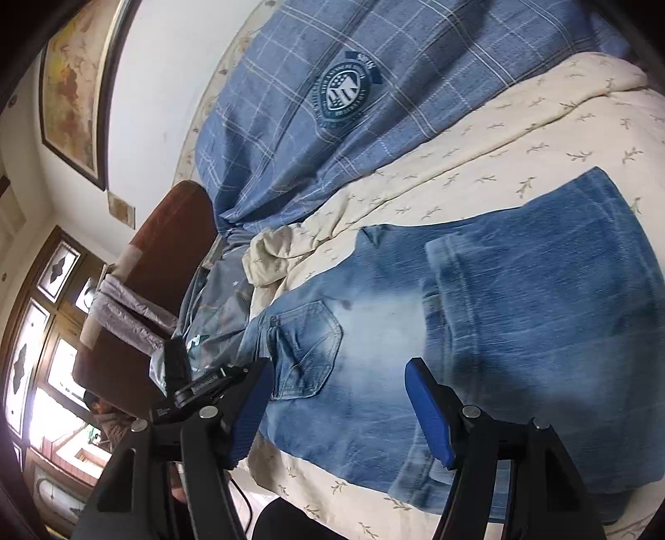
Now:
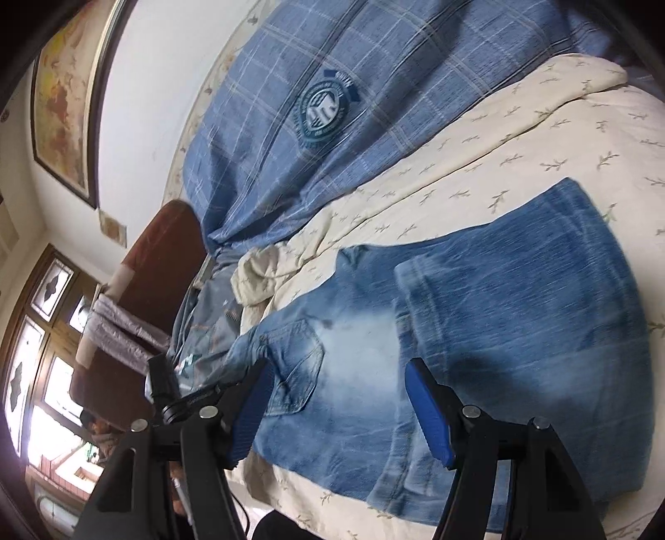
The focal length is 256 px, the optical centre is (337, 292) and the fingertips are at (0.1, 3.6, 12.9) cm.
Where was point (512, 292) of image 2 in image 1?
[545, 274]
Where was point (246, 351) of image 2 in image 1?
[256, 334]
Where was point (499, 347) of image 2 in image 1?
[531, 330]
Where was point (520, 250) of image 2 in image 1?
[554, 233]
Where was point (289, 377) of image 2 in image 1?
[303, 360]
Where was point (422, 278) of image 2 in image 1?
[454, 256]
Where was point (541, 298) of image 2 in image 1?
[574, 282]
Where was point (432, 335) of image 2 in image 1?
[463, 316]
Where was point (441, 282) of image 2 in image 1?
[474, 261]
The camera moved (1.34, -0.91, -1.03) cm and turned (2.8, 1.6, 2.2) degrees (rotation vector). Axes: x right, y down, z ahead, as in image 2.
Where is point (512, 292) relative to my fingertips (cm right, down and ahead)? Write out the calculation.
In image 1: (545, 274)
Lens distortion: too large to triangulate
Depth ~ 12.4 cm
Right of the camera ~ 10.2 cm
Down from the camera ~ 0.0 cm
From the fingertips = (right, down, depth) - fingertips = (10.2, 0.0, 12.4) - (0.1, 3.6, 12.9) = (10.1, -3.6, -0.5) cm
If I closed now, would that point be between the fingertips? no
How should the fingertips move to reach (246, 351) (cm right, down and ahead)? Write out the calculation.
In image 1: (256, 334)
Lens distortion: small
With the camera's turn undone = (256, 334) rotated by (-2.8, -1.6, -2.2) degrees = (249, 351)
Disparity in x = 249 - 246 = 3 px, too small to triangulate
Depth ~ 34.8 cm
Right of the camera ~ -13.2 cm
Down from the camera ~ 8.6 cm
From the fingertips = (right, down, depth) - fingertips = (-13.2, 8.6, 34.8) - (0.1, 3.6, 12.9) = (-13.3, 5.0, 21.9) cm
If I closed now, would that point be between the fingertips? no
